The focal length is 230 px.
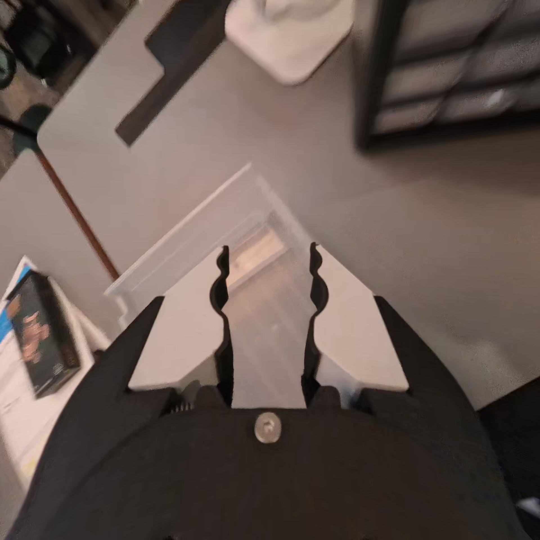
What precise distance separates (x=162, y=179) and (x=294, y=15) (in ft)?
0.950

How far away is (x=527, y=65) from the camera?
0.171 m

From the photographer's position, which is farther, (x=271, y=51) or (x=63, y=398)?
(x=63, y=398)

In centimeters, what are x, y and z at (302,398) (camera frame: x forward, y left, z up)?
(29.3, -4.2, -16.7)

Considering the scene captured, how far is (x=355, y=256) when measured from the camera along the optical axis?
0.920 ft

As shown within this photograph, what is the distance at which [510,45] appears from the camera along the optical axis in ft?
0.514

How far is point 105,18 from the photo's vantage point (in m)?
1.283

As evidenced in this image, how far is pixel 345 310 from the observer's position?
0.278 ft

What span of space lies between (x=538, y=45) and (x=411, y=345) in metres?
0.244

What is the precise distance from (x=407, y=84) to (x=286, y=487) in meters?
0.257

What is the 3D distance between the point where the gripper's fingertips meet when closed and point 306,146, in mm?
216

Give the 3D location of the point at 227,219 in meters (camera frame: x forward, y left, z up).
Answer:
(0.259, 0.049, 0.058)

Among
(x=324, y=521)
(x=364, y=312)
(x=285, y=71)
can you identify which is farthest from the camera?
(x=285, y=71)

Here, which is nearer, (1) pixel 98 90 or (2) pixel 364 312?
(2) pixel 364 312

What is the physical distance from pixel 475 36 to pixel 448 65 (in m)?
0.019

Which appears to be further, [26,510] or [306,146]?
[306,146]

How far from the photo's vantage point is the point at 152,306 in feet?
0.285

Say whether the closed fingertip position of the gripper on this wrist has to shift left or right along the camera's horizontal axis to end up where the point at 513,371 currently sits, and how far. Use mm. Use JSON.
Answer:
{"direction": "right", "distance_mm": 254}

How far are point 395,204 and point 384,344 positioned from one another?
25.1 cm

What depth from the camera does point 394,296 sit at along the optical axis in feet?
0.878

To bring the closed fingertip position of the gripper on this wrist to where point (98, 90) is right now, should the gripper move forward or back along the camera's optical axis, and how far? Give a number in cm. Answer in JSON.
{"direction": "forward", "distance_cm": 24.2}

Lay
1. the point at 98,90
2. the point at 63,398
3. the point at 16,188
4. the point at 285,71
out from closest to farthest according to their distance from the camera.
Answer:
the point at 285,71 → the point at 63,398 → the point at 98,90 → the point at 16,188

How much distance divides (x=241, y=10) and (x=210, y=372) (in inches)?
18.78

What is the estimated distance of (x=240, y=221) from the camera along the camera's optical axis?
0.905ft

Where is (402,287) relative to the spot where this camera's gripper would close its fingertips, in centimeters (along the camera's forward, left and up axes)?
(11.4, -15.5, -3.5)

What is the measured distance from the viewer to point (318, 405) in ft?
0.183

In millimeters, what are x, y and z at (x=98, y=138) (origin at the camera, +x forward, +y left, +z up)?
(390, 295, 227)
